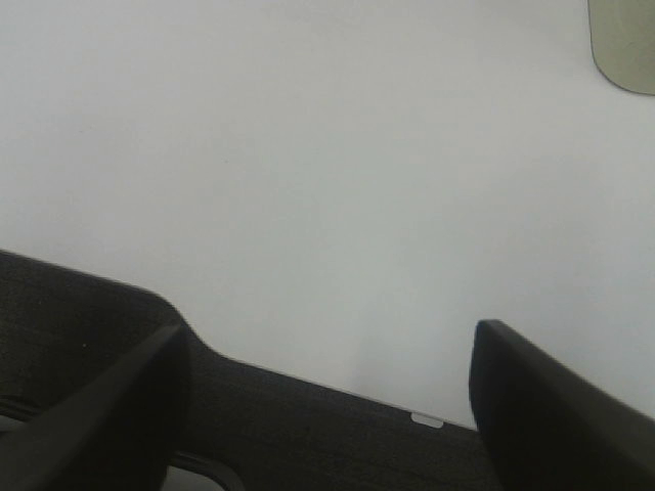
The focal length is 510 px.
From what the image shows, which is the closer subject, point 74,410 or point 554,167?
point 74,410

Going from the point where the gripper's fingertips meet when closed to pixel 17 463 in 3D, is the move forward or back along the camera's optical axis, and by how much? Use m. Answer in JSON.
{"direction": "back", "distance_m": 0.054}

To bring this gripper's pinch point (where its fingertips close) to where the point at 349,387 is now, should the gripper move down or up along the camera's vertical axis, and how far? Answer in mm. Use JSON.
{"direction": "down", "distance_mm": 61}

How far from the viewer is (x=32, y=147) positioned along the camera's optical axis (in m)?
0.340

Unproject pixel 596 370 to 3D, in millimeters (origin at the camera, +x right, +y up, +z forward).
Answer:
(158, -84, 304)

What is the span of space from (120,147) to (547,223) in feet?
0.928

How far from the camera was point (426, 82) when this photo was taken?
361mm

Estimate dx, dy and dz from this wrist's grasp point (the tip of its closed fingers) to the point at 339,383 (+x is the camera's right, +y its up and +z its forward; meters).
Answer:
(0.007, -0.059, 0.179)

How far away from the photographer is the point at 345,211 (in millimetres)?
331

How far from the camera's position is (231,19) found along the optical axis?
1.223ft

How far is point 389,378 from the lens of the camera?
0.985ft

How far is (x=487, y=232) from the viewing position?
0.328 meters

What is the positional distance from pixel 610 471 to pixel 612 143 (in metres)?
0.334

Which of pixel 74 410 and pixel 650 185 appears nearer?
pixel 74 410

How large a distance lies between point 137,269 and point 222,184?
7.5cm

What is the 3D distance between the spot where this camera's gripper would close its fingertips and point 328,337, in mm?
189

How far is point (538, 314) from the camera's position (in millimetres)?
313

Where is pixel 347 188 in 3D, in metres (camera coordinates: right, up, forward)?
(0.013, 0.026, 0.335)

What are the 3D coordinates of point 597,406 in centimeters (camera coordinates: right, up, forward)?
(4.2, -2.8, 8.1)

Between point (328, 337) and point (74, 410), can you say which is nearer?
point (74, 410)

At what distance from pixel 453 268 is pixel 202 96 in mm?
205

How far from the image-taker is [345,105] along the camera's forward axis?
13.94 inches

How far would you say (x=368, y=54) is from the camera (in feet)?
1.204

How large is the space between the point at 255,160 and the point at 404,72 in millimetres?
124

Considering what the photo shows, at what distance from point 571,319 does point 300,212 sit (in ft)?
0.587
